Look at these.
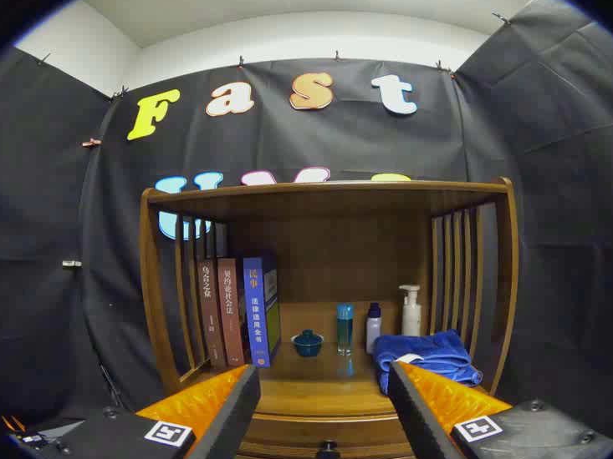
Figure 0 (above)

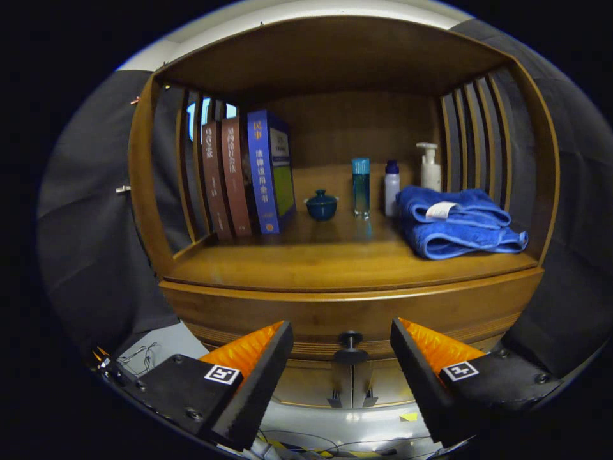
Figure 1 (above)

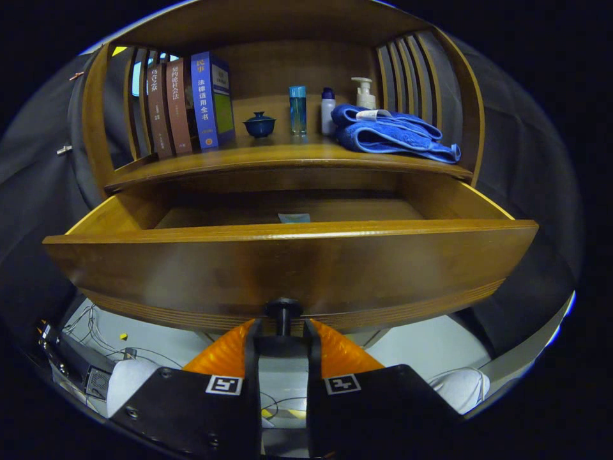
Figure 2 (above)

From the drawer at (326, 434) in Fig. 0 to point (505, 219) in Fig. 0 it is 46.0 centimetres.
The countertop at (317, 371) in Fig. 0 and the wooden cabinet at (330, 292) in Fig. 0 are 27.0 centimetres apart.
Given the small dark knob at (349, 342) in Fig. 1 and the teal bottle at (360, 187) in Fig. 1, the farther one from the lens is the teal bottle.
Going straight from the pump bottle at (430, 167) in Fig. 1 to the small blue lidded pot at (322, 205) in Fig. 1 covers 26.3 centimetres.
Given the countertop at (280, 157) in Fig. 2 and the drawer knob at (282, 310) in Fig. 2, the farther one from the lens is the countertop.
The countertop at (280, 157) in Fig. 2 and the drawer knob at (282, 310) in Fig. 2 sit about 18.0 centimetres from each other.
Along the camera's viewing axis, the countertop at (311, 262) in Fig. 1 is 25.9 centimetres out.
